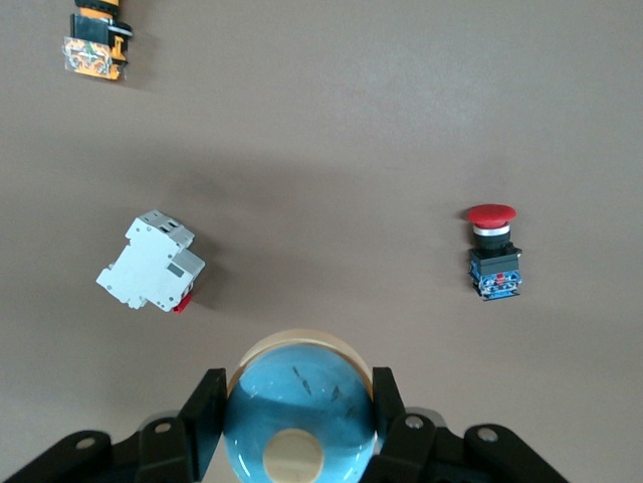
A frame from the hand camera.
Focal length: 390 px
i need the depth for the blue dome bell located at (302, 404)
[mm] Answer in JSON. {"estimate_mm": 134}
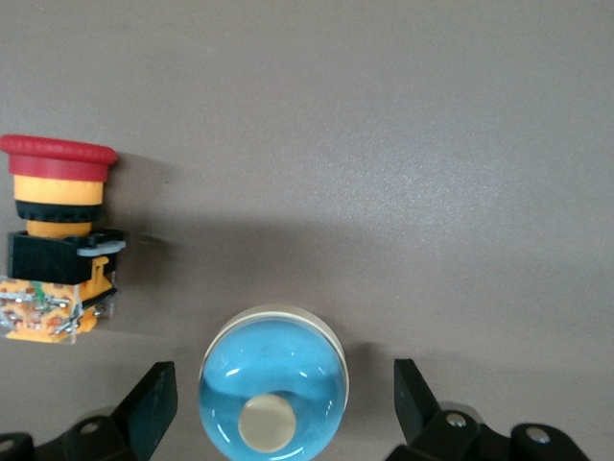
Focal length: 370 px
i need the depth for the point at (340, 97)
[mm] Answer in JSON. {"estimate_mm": 162}
